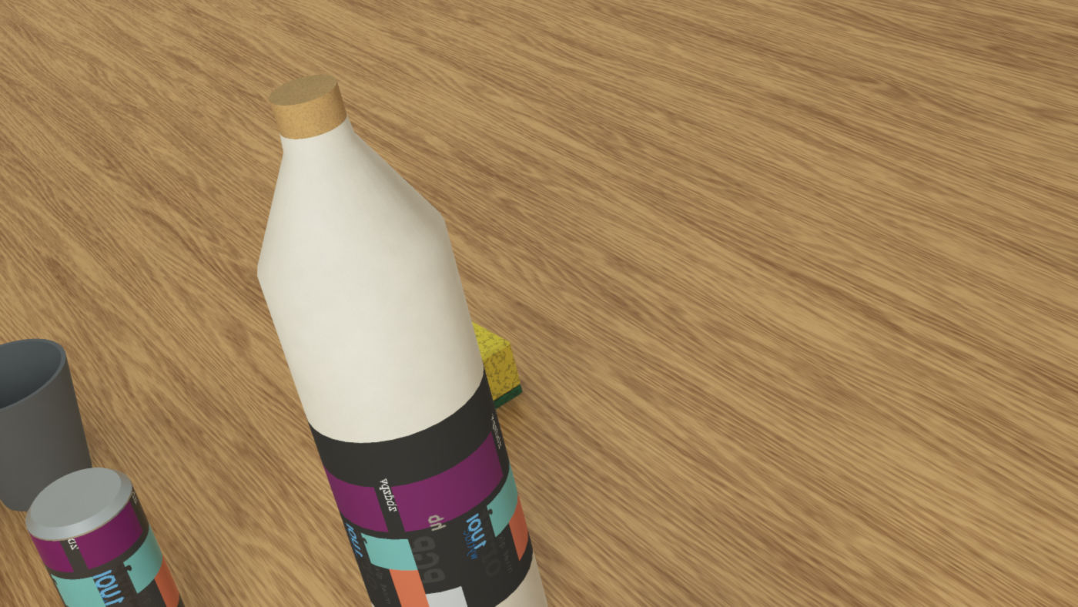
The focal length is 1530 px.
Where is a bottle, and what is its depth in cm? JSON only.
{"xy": [389, 368], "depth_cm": 67.7}
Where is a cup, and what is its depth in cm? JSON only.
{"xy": [37, 421], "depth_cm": 94.9}
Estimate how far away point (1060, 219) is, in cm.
103.0
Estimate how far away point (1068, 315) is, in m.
0.935
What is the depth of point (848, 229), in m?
1.075
